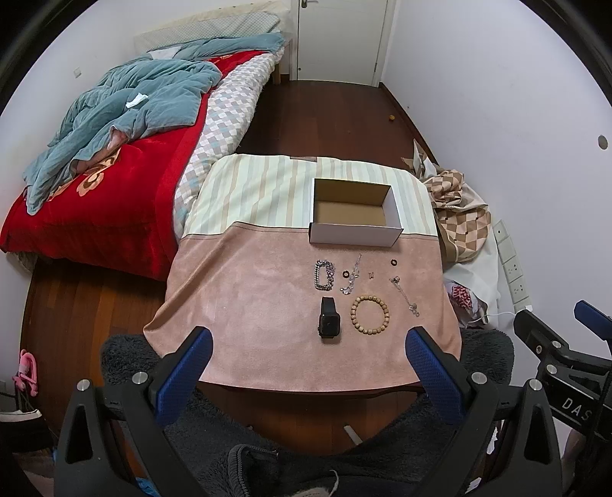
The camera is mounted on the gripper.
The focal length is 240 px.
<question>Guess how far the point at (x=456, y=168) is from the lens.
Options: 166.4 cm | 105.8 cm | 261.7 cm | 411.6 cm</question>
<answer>105.8 cm</answer>
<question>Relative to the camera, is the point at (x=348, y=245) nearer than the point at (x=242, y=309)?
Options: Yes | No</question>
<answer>No</answer>
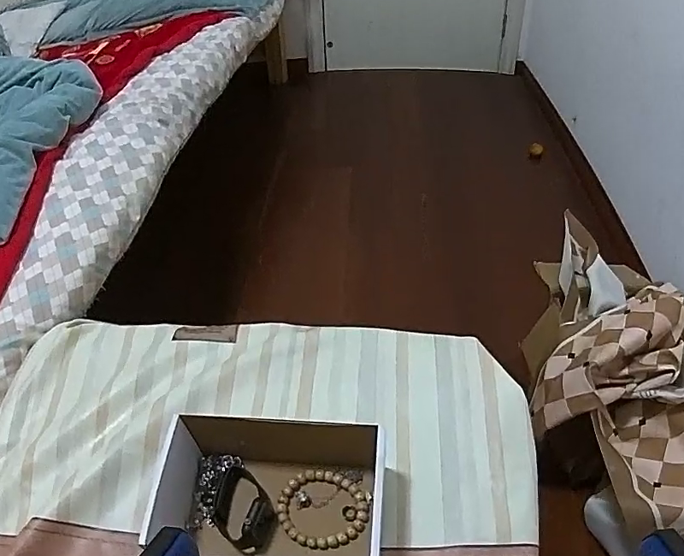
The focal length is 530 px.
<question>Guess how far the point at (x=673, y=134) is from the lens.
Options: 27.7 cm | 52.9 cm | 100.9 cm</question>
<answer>100.9 cm</answer>
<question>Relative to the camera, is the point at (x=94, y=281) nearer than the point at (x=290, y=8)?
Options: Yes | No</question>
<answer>Yes</answer>
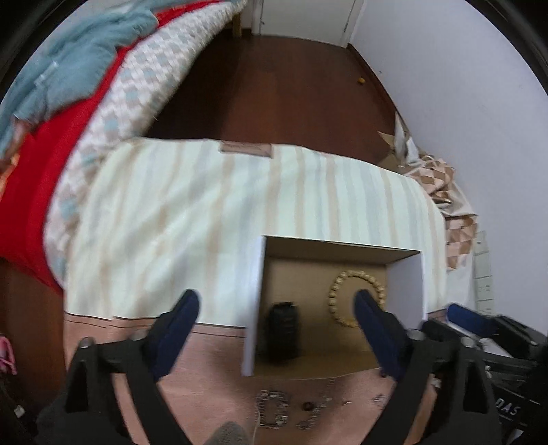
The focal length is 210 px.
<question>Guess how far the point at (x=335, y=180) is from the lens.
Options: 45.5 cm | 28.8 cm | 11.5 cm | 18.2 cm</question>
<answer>28.8 cm</answer>
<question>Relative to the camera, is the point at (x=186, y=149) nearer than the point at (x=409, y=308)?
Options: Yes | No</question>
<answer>No</answer>
